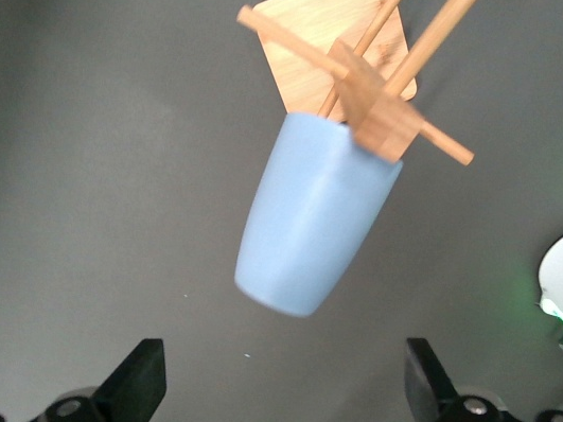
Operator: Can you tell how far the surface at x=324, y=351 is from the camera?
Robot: Approximately 69.8 cm.
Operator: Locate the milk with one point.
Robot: Not visible.
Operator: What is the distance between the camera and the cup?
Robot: Approximately 21.8 cm.
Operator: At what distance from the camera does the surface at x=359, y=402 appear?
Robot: Approximately 74.8 cm.
